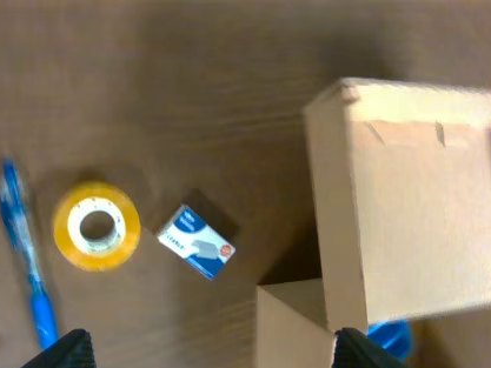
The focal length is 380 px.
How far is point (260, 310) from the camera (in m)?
0.316
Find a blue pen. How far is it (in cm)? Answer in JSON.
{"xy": [10, 187], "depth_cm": 24.0}
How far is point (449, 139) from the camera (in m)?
0.274
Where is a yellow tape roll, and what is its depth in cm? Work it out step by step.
Location: (95, 254)
Edges: (65, 196), (127, 257)
Apparent size = √((127 − 65)² + (257 − 196)²) = 87 px
Physical size ≈ 5.6 cm
Depth = focal length × physical size / apparent size = 380 × 5.6 / 87 = 24.5 cm
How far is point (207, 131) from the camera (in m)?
0.285
